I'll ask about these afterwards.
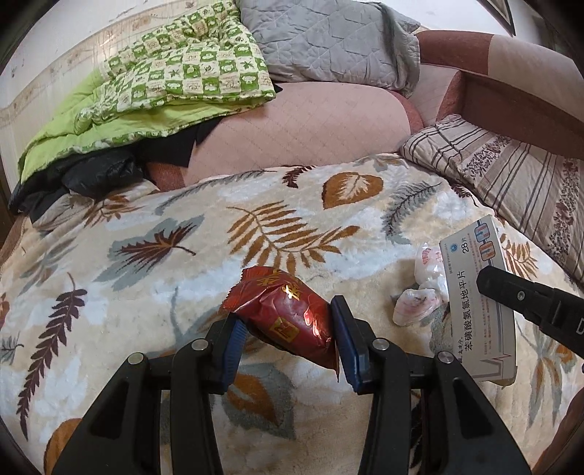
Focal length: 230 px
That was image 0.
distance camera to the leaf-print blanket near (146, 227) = 0.300 m
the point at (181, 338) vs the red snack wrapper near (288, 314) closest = the red snack wrapper near (288, 314)
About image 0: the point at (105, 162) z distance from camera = 0.309 m
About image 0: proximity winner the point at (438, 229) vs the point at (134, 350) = the point at (134, 350)
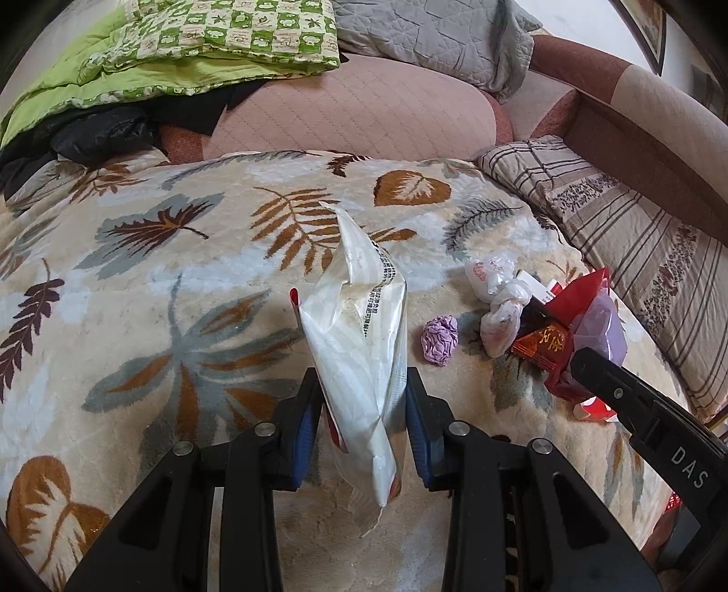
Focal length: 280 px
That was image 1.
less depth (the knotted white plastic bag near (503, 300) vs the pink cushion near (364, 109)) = the knotted white plastic bag
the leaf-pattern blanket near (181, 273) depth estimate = 0.185 m
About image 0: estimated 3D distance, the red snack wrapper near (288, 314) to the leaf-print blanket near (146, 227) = 0.308 m
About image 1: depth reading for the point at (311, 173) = 0.343 m
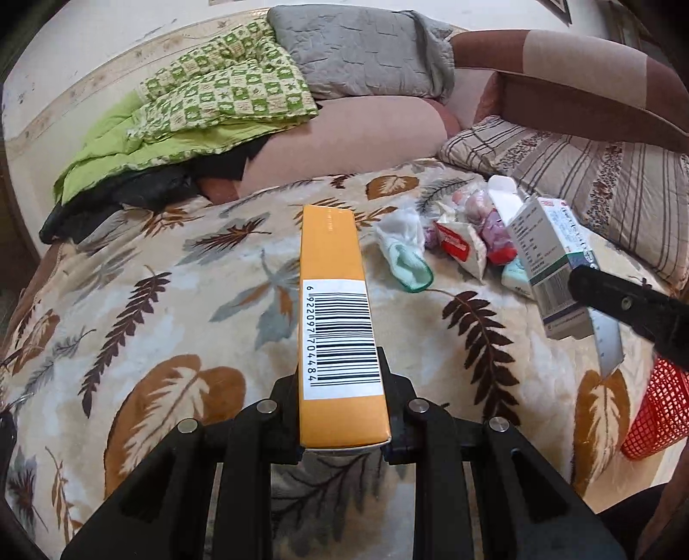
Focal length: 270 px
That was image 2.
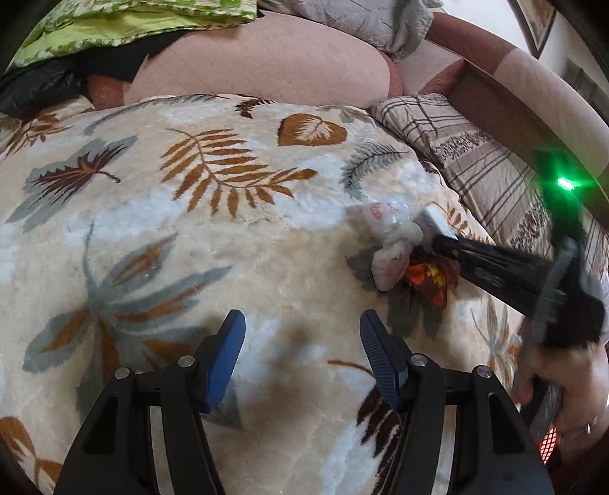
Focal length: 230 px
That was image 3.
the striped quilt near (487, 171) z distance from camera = 0.393 m
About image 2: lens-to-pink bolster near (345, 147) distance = 0.600 m
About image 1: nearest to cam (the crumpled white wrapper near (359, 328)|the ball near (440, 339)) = the crumpled white wrapper
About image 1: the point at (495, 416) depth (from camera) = 0.166 m
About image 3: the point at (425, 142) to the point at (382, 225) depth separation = 0.223 m
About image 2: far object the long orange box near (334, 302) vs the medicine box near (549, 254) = the medicine box
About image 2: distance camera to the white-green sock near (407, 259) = 0.266 m
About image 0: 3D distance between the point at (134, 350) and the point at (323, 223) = 0.262 m
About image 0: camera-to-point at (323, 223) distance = 0.292 m
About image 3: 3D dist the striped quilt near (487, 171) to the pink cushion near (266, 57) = 0.533 m
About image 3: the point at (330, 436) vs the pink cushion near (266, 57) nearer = the point at (330, 436)
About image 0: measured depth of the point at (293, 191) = 0.368 m
